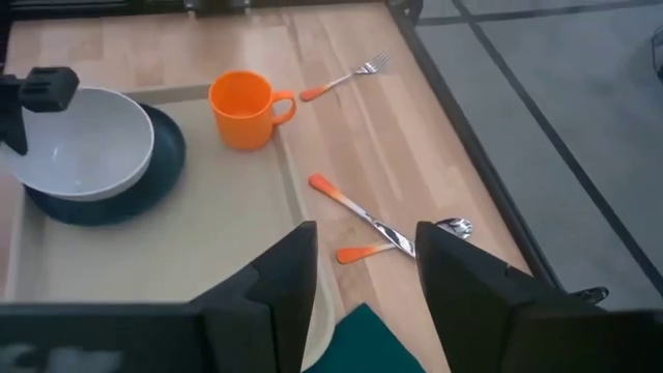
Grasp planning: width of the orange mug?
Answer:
0.105 m
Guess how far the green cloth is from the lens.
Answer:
0.411 m
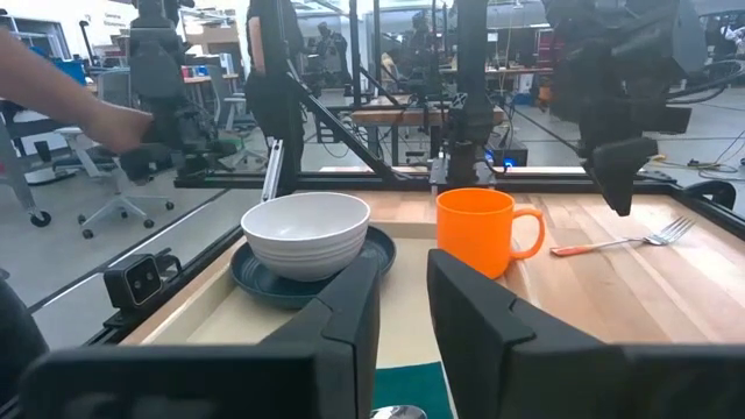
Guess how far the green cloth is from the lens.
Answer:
0.290 m
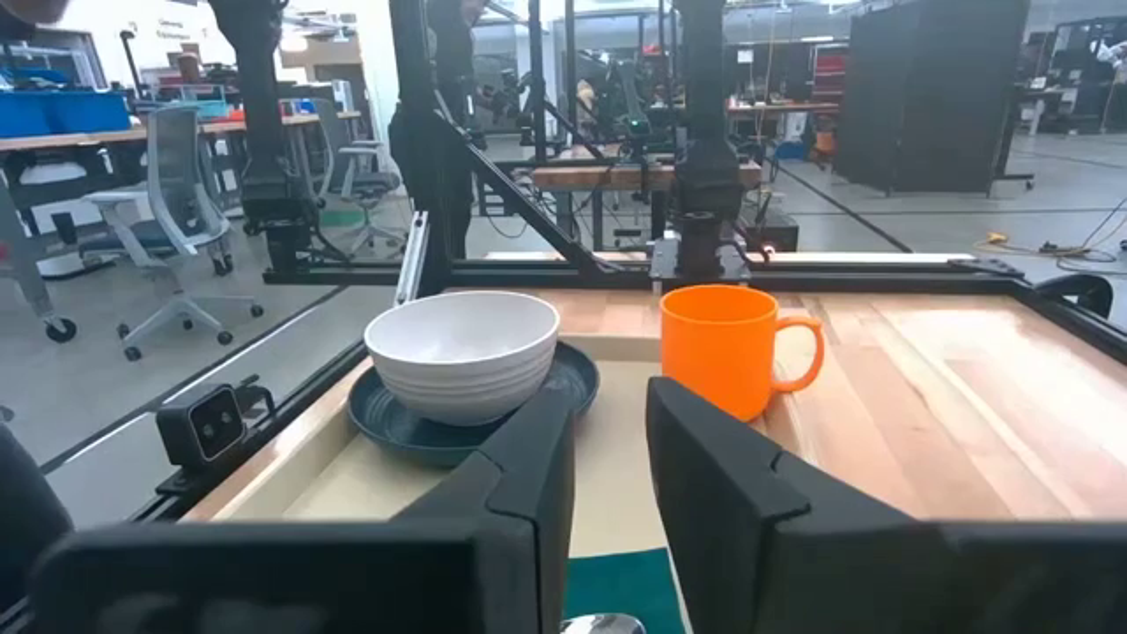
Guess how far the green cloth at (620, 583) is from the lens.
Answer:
0.290 m
